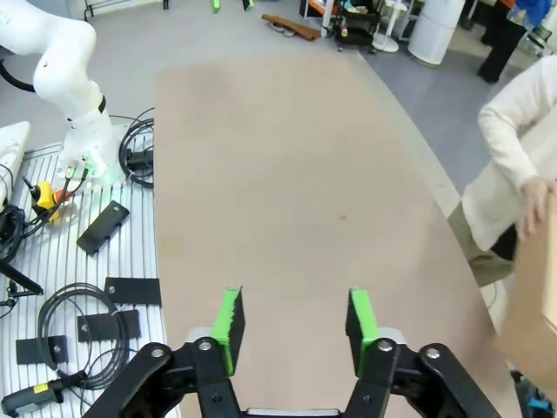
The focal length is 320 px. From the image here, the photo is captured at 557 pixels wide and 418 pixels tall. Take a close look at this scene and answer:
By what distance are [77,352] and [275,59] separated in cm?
91.3

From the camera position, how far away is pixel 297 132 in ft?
2.331

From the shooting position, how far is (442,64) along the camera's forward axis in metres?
2.461

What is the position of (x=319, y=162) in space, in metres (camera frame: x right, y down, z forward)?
(0.104, -0.119, 0.661)

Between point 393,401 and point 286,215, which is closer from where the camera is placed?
point 393,401

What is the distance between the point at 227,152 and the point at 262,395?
0.490m

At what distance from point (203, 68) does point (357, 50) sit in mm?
2125

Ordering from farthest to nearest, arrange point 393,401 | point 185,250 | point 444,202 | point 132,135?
point 444,202
point 132,135
point 185,250
point 393,401

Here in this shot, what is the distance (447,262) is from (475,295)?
85 mm

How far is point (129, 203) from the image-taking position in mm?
681

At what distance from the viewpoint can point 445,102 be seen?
2.115m

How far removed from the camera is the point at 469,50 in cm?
273.0

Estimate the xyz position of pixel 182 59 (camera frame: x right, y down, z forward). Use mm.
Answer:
(-719, -1288, 2295)

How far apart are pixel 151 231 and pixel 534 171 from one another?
30.73 inches

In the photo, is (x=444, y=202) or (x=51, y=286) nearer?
(x=51, y=286)

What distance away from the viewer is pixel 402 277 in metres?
0.523

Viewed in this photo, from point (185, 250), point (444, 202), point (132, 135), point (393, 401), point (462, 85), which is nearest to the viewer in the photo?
point (393, 401)

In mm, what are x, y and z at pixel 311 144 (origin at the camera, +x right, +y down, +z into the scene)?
(89, -165, 690)

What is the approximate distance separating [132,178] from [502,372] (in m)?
0.873

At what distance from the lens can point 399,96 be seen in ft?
6.970

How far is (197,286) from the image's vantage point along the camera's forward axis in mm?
525

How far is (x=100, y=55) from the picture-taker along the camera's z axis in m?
2.464
